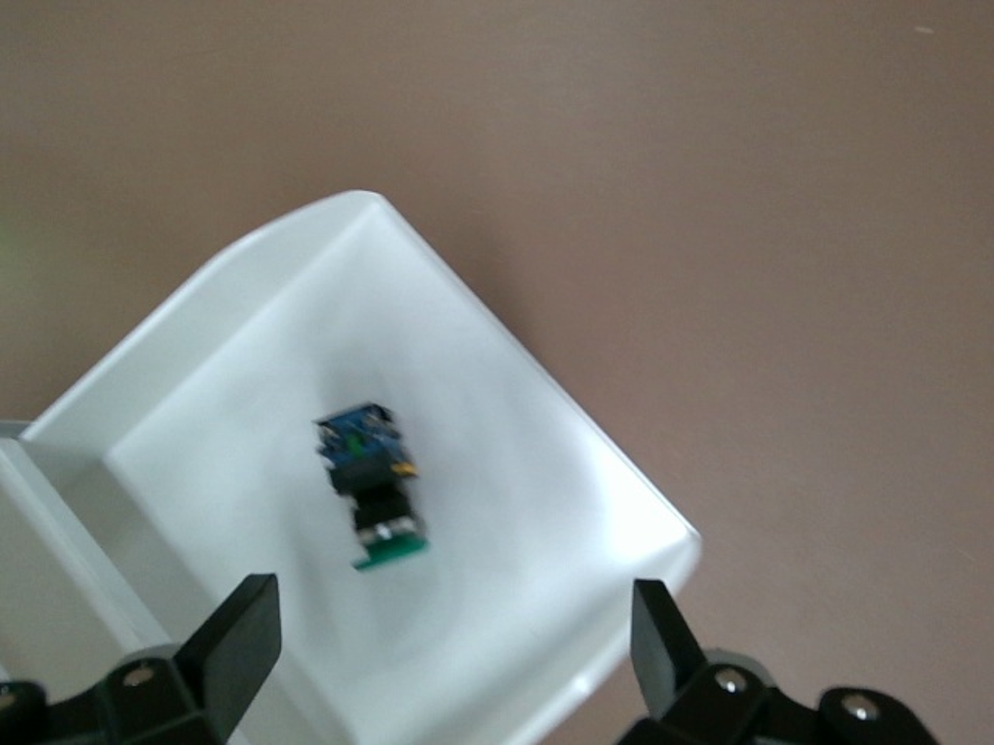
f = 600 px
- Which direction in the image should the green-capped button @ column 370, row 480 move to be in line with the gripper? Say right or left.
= right
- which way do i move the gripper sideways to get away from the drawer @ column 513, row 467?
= left
